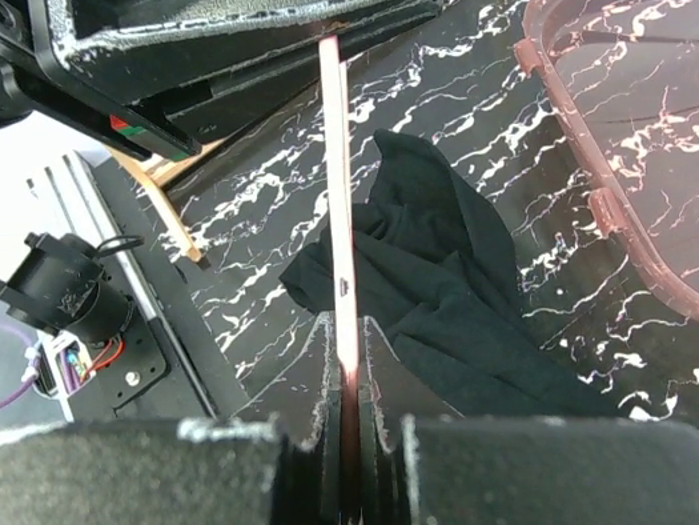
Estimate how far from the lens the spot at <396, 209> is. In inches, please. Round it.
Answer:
Close to 20 in.
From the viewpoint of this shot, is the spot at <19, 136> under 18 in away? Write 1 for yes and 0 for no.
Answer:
0
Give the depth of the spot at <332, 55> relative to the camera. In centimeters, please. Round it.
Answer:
The spot at <332, 55> sits about 12 cm away.
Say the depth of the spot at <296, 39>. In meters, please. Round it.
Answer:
0.12 m or so.
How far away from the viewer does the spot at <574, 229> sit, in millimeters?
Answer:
Maybe 497 mm.
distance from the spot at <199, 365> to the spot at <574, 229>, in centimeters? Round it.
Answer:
About 40 cm, straight-line.
